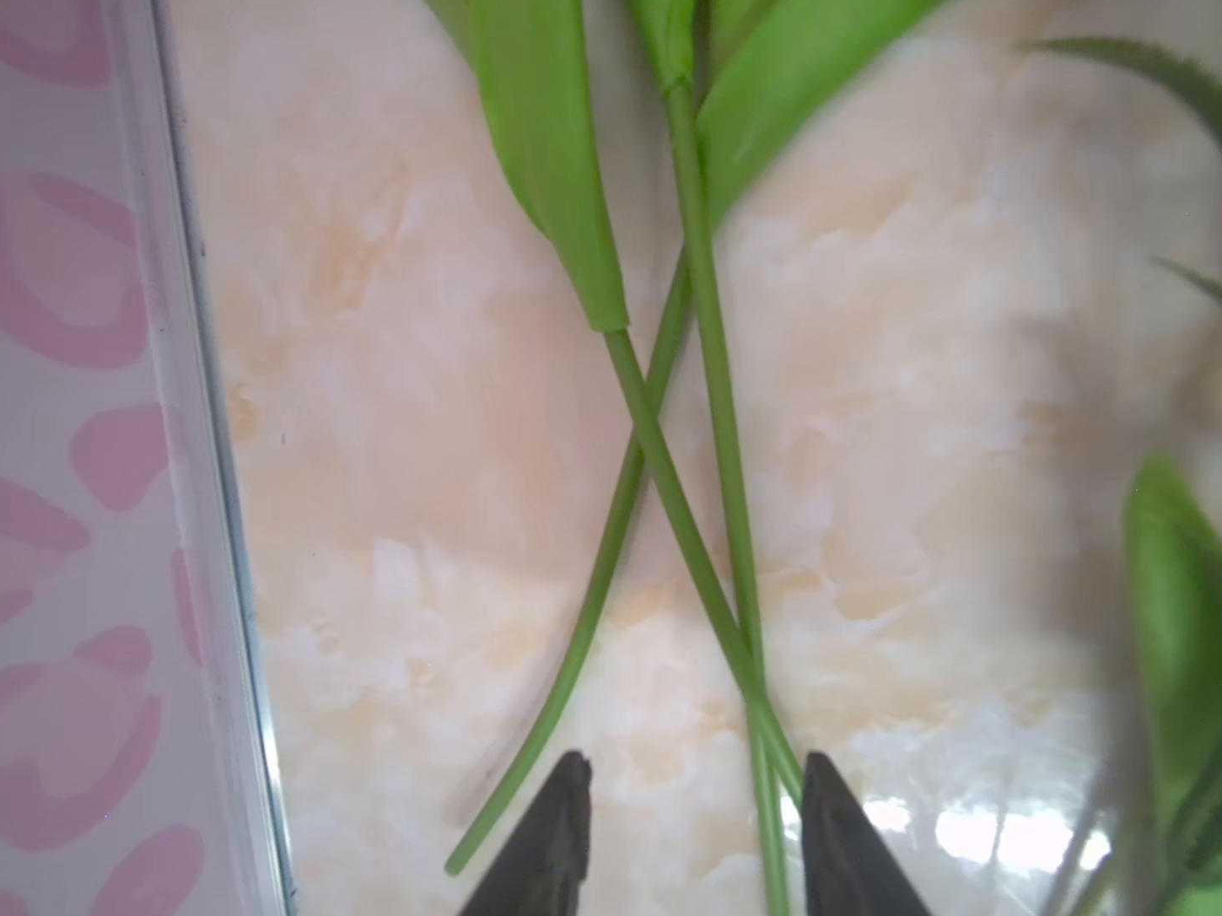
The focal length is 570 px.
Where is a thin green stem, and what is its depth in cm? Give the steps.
Location: (647, 428)
Edge pixels: (608, 333), (793, 797)
Apparent size = sqrt((793 - 608)^2 + (797 - 333)^2) = 500 px
True size ≈ 9.9 cm
Depth = focal length * true size / apparent size = 570 * 9.9 / 500 = 11.3 cm
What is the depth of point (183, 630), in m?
0.22
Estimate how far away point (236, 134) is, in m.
0.13
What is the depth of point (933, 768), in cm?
11.5
